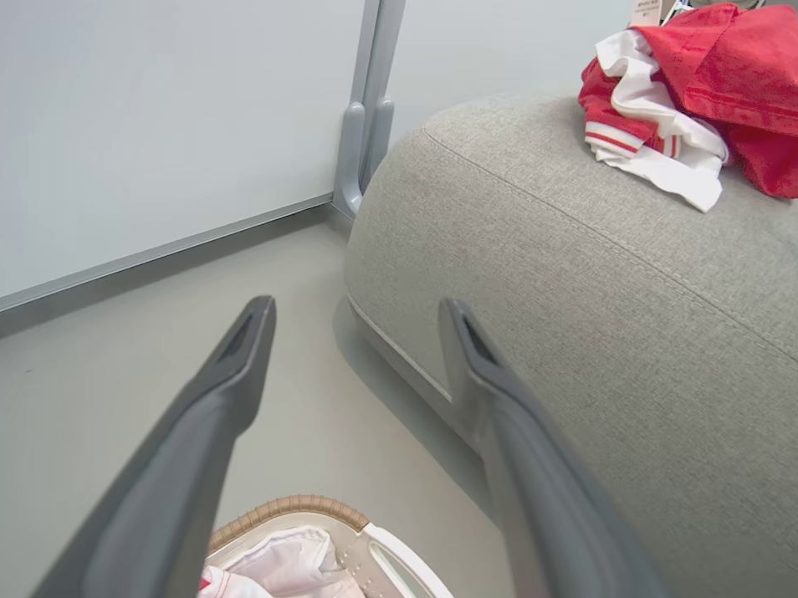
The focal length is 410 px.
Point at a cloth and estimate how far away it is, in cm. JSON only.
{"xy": [647, 139], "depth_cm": 30.7}
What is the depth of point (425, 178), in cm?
37.0
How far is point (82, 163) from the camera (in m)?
0.435
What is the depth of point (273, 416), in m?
0.495
